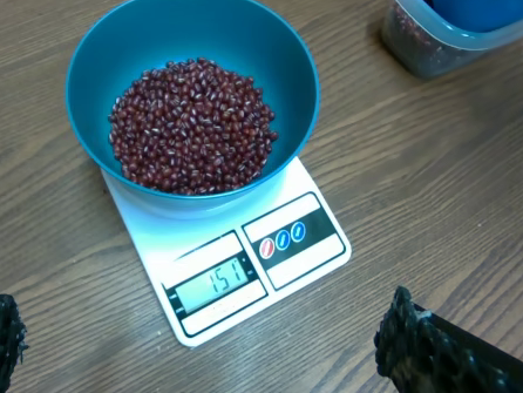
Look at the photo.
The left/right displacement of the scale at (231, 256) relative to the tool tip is 2 cm right.
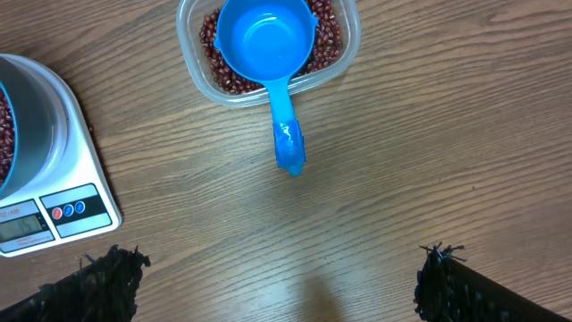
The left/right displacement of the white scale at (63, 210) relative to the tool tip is 26 cm left.
